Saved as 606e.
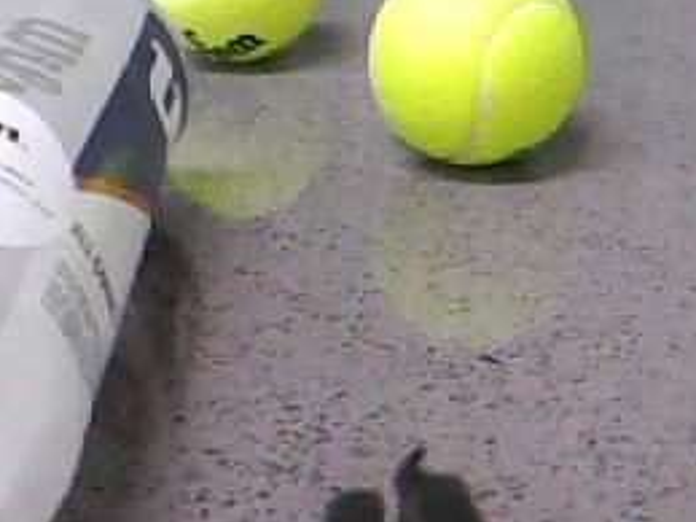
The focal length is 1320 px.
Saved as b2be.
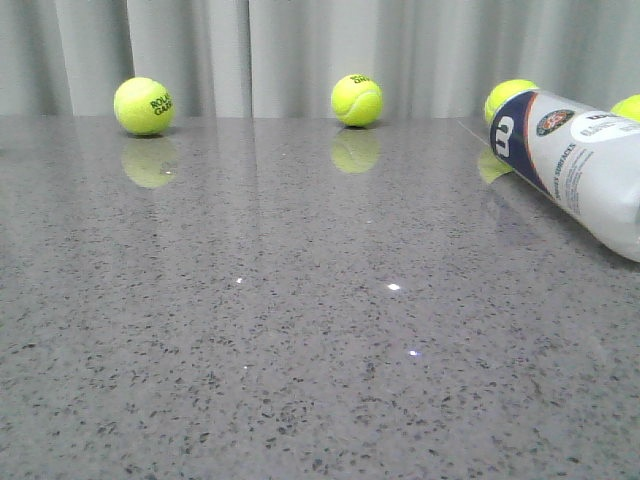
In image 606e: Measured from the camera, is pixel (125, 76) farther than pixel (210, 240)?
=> no
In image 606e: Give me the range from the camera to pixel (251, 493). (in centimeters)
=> 27 cm
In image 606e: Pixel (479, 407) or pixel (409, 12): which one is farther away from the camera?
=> pixel (409, 12)
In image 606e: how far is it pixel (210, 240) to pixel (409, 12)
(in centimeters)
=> 9 cm
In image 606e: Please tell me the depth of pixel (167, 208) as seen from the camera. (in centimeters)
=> 40 cm
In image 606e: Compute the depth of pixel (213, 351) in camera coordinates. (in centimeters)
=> 32 cm
